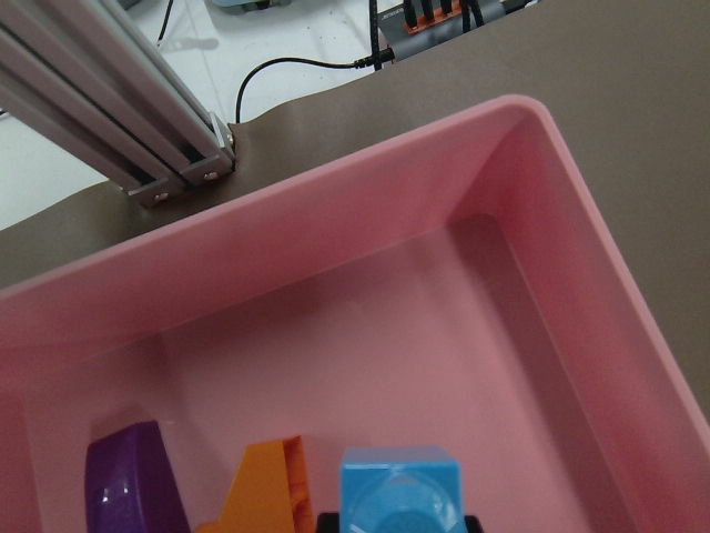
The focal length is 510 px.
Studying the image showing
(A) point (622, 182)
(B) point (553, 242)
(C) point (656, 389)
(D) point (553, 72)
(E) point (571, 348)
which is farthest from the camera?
(D) point (553, 72)

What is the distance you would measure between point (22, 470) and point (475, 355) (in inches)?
10.37

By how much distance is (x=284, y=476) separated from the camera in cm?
24.3

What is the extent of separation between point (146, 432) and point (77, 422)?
2.14 inches

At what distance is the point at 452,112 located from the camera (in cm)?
31.4

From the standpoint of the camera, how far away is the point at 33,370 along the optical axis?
11.80 inches

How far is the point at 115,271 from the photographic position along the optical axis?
0.730ft

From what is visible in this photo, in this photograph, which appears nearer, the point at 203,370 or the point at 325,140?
the point at 203,370

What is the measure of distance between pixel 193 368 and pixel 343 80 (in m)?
0.28

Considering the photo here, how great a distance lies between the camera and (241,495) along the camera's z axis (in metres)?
0.24

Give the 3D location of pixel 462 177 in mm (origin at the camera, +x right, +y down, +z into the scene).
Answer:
(51, -42, 246)

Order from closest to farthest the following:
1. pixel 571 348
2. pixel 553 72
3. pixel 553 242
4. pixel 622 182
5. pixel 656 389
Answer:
1. pixel 656 389
2. pixel 553 242
3. pixel 571 348
4. pixel 622 182
5. pixel 553 72

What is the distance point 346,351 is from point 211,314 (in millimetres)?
85

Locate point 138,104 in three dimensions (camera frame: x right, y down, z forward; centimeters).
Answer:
(-10.4, -7.6, 24.5)

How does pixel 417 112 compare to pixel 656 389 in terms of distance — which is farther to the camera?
pixel 417 112

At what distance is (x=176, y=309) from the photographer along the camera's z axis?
0.28 metres

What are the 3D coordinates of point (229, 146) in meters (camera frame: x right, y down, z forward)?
(-0.078, -0.073, 0.315)

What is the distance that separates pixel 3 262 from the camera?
33.6 centimetres

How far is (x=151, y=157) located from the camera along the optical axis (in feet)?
0.93

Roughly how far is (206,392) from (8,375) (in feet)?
0.38

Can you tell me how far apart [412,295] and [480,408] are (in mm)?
70

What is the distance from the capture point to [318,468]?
0.27 meters

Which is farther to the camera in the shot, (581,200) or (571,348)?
(571,348)
